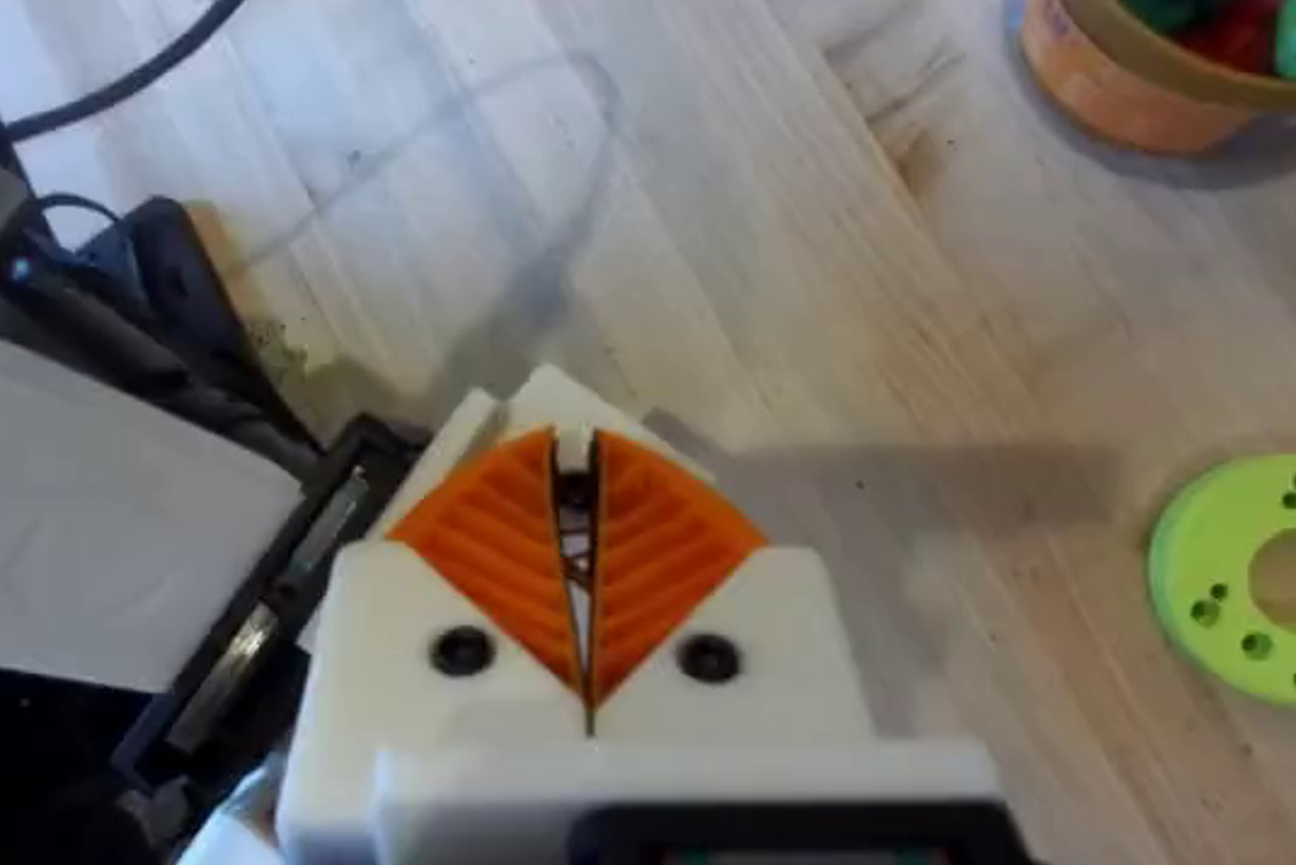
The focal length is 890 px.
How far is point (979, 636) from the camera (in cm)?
35.0
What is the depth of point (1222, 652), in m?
0.315
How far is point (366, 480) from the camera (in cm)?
20.1
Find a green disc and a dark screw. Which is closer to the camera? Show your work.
Green disc: pixel (1263, 500), depth: about 31.3 cm
Dark screw: pixel (466, 648), depth: about 14.4 cm
Compare the depths: 14.4 < 31.3
Closer: dark screw
